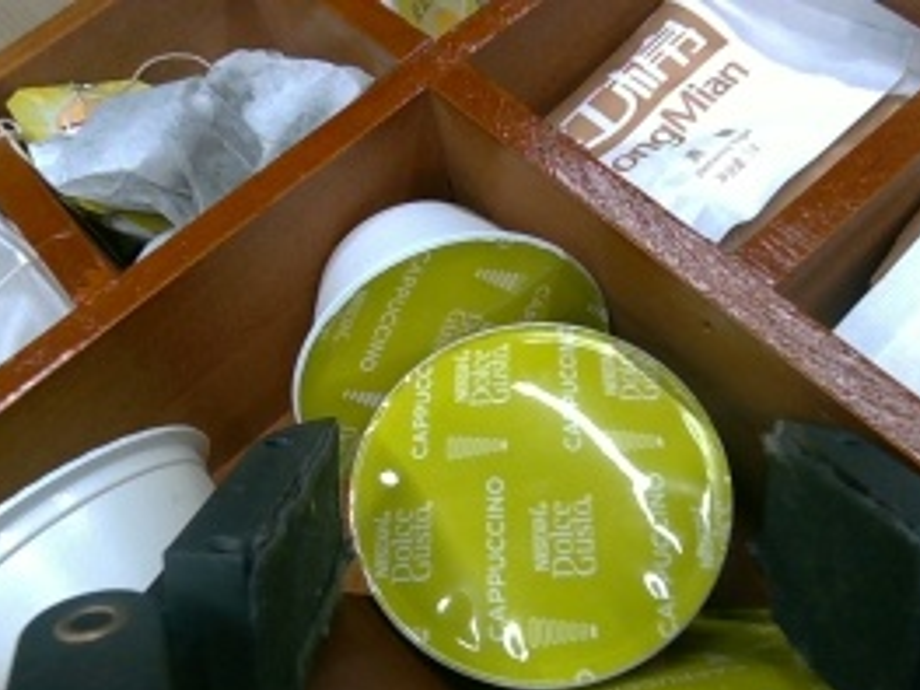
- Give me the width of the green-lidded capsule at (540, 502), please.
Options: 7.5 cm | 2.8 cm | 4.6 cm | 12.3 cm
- 4.6 cm
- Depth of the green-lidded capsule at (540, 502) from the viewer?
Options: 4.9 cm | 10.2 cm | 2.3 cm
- 10.2 cm
